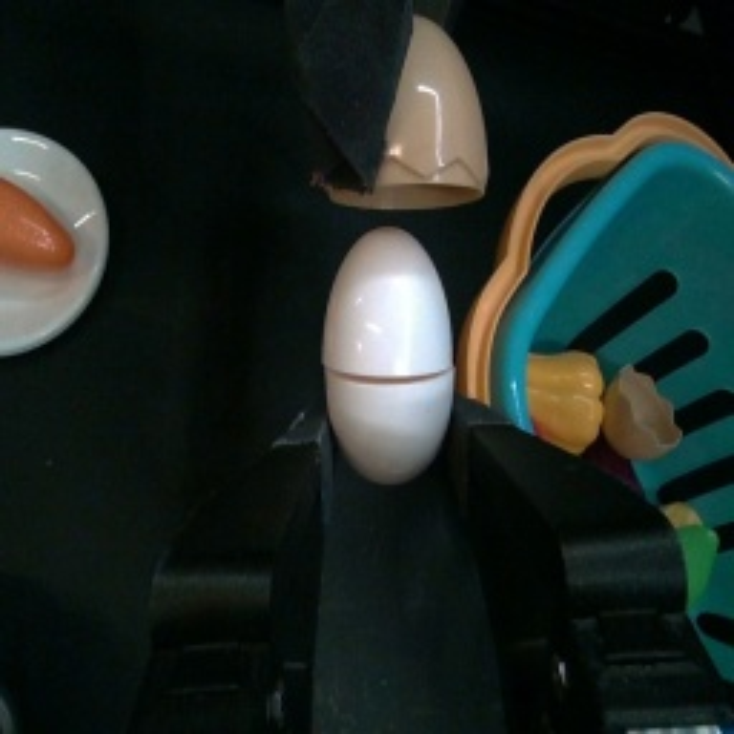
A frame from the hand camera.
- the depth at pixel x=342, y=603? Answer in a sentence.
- From where the picture was taken, pixel x=342, y=603 is about 246 millimeters away.
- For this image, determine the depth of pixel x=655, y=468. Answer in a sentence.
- Pixel x=655, y=468 lies at roughly 281 millimeters from the camera.
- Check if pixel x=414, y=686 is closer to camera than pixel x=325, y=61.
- No
